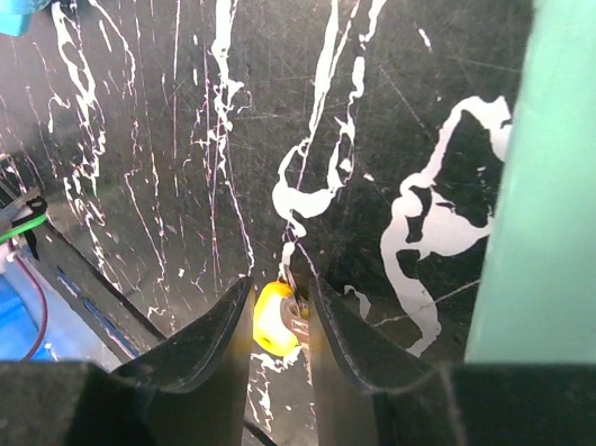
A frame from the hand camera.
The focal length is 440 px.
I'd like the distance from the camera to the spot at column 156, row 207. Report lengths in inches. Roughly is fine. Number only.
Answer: 8
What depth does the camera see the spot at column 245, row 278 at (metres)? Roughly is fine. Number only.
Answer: 0.15
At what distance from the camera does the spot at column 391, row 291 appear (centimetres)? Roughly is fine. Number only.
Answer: 13
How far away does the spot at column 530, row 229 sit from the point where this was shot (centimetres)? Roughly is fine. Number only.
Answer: 6
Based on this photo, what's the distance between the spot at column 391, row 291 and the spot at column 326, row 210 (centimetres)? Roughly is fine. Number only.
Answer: 3
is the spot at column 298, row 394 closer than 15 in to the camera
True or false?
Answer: True
